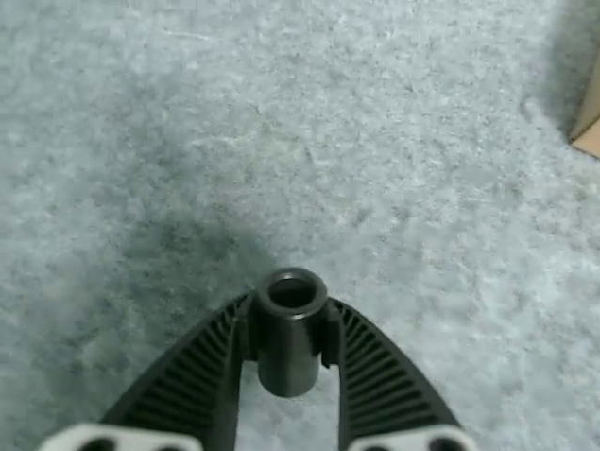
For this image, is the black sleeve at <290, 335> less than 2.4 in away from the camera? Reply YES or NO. NO
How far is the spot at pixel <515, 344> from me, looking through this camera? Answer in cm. 17.6 cm
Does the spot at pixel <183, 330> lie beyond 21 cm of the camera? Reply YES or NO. NO
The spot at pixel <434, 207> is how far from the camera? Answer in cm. 20.0 cm
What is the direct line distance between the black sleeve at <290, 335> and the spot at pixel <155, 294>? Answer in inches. 3.3 in
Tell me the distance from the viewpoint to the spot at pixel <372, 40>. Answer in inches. 9.5 in
